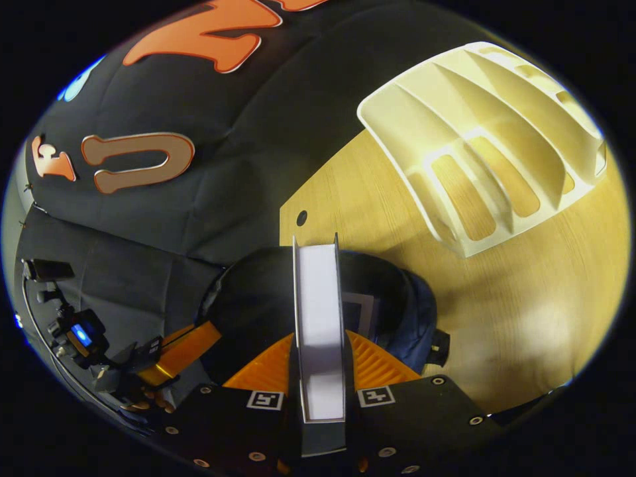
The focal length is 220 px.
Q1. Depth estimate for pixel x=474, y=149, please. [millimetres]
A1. 251 millimetres

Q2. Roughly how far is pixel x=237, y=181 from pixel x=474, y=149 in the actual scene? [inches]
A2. 22.8 inches

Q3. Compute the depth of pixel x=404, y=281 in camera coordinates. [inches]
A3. 11.0 inches

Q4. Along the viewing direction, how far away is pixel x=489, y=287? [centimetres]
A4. 20.9 centimetres

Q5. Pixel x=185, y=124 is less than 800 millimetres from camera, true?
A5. yep

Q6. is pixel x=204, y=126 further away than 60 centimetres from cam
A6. nope

